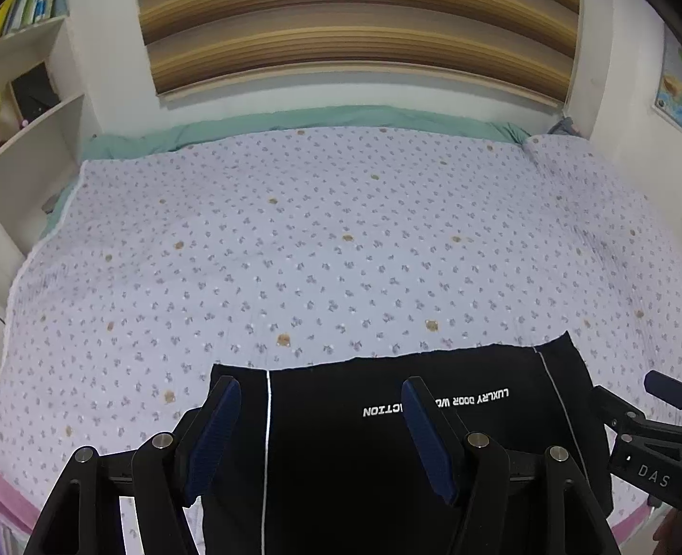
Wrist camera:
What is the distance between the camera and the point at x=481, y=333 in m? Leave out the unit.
0.431
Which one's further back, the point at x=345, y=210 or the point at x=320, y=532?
point at x=345, y=210
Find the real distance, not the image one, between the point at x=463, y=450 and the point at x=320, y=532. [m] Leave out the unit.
0.235
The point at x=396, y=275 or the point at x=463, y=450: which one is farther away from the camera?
point at x=396, y=275
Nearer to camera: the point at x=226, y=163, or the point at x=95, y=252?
point at x=95, y=252
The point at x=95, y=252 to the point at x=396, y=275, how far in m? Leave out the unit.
0.692
